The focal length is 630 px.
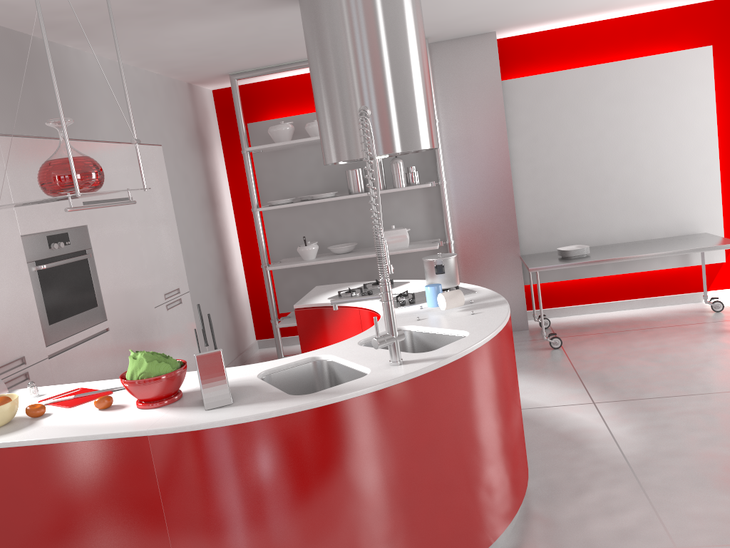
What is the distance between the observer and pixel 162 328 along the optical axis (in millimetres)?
4589

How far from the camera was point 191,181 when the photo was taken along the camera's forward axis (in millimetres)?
5393

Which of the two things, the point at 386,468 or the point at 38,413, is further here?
the point at 38,413

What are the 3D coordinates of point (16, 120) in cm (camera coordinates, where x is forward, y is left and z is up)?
(333, 183, 81)

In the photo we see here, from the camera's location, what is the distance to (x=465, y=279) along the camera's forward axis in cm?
570

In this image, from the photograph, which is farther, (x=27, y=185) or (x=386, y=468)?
(x=27, y=185)

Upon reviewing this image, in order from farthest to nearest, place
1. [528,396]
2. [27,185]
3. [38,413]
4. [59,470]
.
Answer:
[528,396]
[27,185]
[38,413]
[59,470]

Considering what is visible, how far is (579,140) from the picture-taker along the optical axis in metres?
5.43

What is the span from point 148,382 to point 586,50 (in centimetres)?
496

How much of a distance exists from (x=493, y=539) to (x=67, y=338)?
2499 mm

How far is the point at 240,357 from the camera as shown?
5.96 metres

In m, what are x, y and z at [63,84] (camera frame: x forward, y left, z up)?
(3.77, 1.80, 1.13)

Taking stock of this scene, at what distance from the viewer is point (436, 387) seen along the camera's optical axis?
7.25 ft

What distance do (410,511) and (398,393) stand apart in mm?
419

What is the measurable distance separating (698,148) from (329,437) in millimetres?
4654

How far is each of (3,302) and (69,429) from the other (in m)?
1.32

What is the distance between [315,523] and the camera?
6.69 feet

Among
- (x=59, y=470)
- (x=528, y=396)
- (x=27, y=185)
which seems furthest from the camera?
(x=528, y=396)

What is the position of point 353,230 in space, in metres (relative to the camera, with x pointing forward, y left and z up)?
(5.84, 0.11, 0.40)

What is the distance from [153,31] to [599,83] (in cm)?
359

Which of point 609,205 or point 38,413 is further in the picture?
point 609,205

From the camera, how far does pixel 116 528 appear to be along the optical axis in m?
2.04

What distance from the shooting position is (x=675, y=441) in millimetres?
3239
